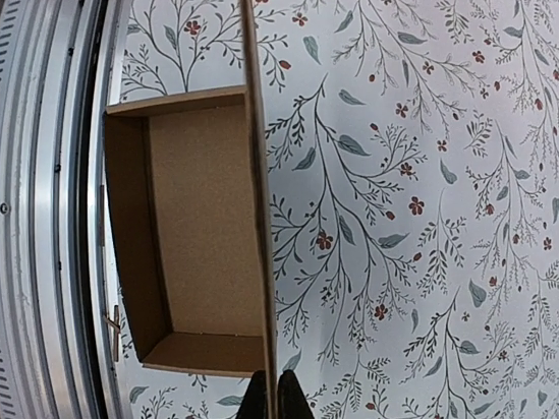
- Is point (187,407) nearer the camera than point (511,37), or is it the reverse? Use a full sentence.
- In this photo, of point (187,407) and point (511,37), the one closer to the camera is point (187,407).
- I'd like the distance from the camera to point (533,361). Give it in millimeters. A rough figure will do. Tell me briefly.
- Point (533,361) is at a depth of 330 millimeters.
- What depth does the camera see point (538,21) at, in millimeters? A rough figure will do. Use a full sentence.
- The estimated depth of point (538,21) from the camera is 344 millimeters.
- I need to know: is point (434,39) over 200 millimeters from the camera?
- Yes.
